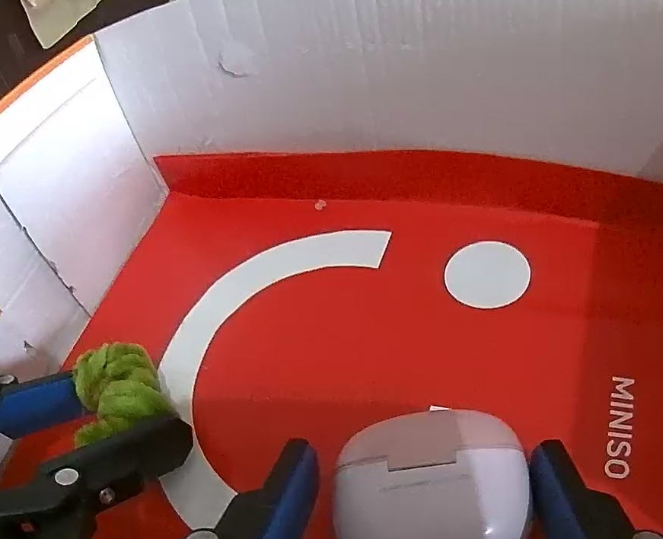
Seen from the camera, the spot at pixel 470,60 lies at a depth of 14.7 centimeters.
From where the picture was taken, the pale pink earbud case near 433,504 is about 9.1 centimeters away.
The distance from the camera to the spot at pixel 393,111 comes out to 17.5 centimeters.
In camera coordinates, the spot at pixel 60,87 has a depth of 18.2 centimeters.
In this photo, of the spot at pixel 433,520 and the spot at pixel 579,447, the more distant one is the spot at pixel 579,447.
